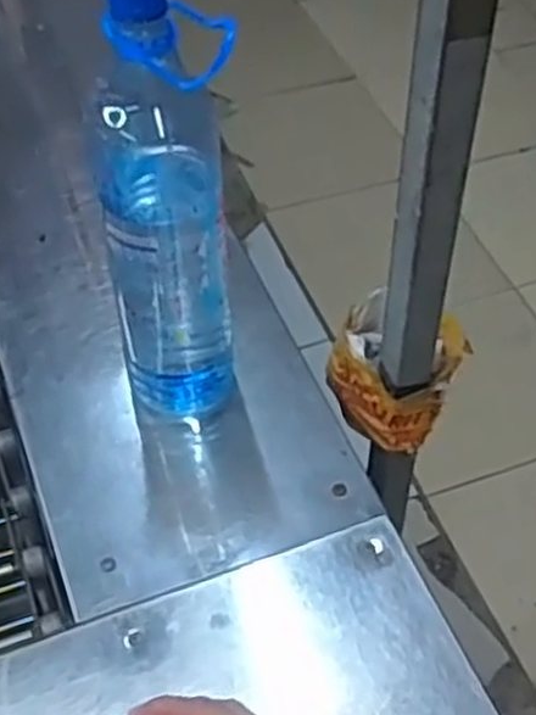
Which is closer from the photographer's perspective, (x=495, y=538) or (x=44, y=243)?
(x=44, y=243)

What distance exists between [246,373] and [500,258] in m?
1.250

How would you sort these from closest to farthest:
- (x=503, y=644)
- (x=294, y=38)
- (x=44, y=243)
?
(x=44, y=243), (x=503, y=644), (x=294, y=38)

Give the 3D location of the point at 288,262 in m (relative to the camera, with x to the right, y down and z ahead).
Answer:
(0.042, -0.187, 1.913)

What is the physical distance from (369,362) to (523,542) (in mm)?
884

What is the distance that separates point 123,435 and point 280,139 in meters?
2.168

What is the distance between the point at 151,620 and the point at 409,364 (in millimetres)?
253

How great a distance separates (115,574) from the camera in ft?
2.027

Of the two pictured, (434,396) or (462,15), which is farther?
(434,396)

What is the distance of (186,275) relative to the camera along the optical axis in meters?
0.611

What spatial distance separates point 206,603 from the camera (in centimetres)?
59.3

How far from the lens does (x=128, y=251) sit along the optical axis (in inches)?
23.66

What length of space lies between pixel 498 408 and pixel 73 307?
1016 mm

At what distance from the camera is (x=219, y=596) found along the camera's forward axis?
595 mm

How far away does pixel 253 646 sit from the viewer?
575 millimetres

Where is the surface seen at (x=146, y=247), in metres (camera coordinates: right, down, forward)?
(-0.076, -0.067, 0.596)

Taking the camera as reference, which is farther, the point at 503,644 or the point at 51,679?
the point at 503,644

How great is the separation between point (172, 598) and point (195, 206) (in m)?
0.253

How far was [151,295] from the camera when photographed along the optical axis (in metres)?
0.641

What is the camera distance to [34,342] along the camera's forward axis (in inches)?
29.83

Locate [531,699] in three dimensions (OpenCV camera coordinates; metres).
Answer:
(0.384, 0.495, 1.266)

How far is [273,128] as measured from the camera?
2744 millimetres

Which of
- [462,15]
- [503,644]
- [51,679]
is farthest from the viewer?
[503,644]
